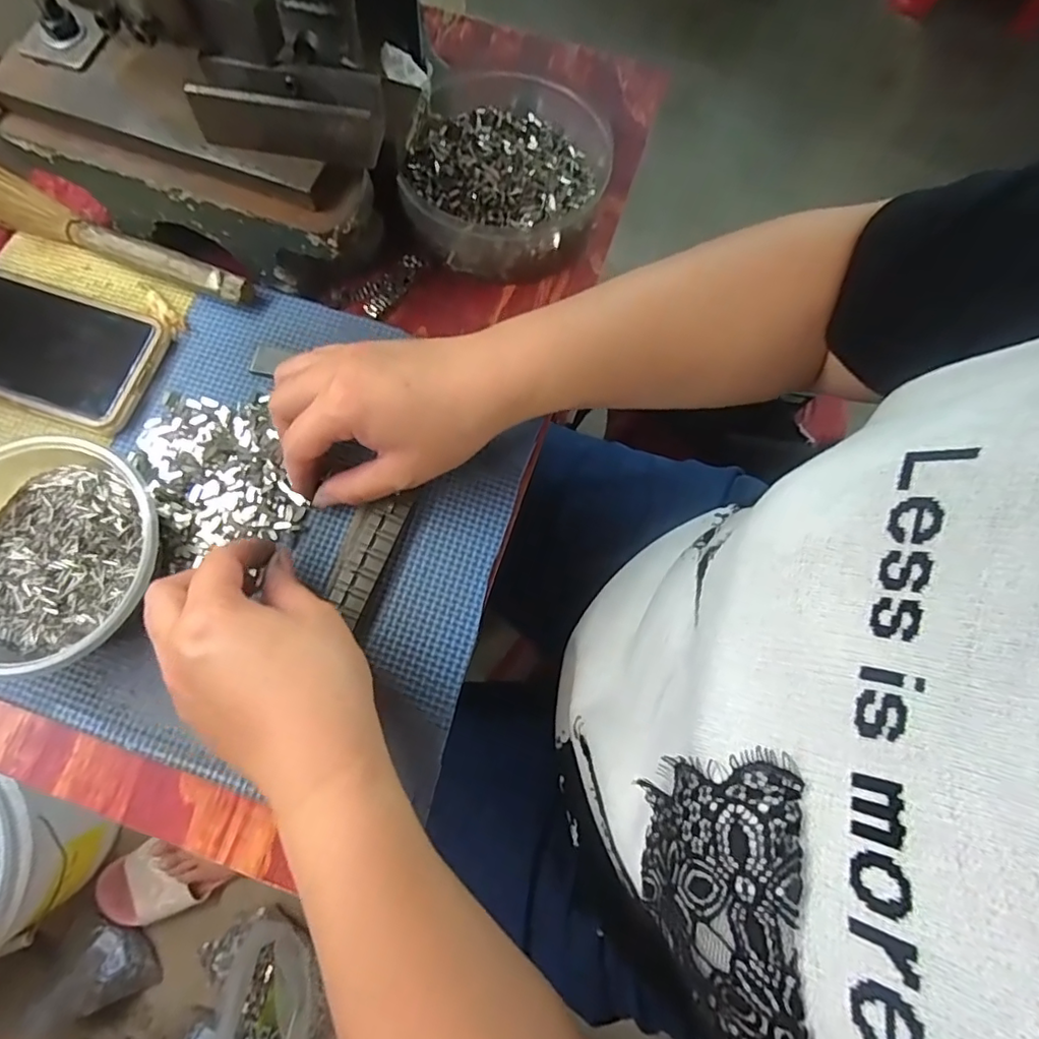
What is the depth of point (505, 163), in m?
0.36
